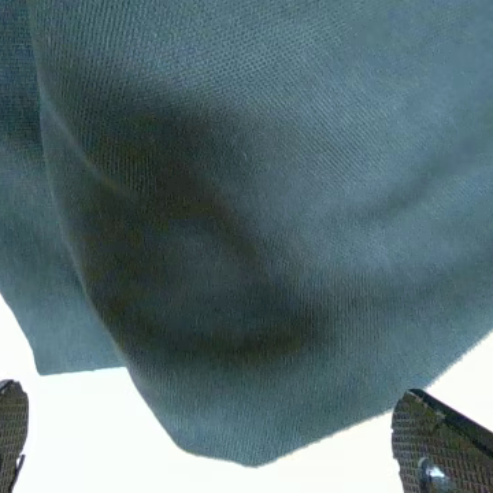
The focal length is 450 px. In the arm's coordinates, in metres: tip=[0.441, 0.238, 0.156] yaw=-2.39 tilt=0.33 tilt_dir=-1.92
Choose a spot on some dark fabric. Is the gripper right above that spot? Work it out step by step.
Dark fabric: at (281, 185)
Spot straight below the gripper: (162, 304)
Error right in the picture ≈ 0.033 m
Error up in the picture ≈ 0.040 m
Picture right, in the arm's axes = (cos(yaw), sin(yaw)) = (cos(-2.39), sin(-2.39)) = (-0.731, -0.683)
Picture up, in the arm's axes = (-sin(yaw), cos(yaw)) = (0.683, -0.731)
Move = error right × picture right + error up × picture up = 0.033 × (-0.731, -0.683) + 0.040 × (0.683, -0.731) = (0.003, -0.052) m
Target = tip + move = (0.441, 0.238) + (0.003, -0.052) = (0.444, 0.186) m
Length of the move = √(0.003² + (-0.052)²) = 0.052 m
Lined up (within 0.02 m)? 0.052 ≥ 0.02, so no
